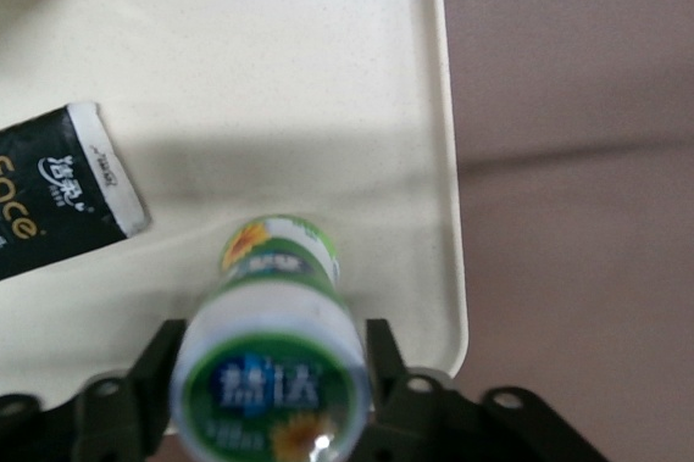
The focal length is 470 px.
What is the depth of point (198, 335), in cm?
12.2
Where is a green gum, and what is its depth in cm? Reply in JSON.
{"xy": [276, 369], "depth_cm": 12.0}
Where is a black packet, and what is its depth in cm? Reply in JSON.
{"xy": [23, 193], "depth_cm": 17.0}
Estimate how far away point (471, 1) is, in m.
0.181
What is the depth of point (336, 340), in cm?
12.1
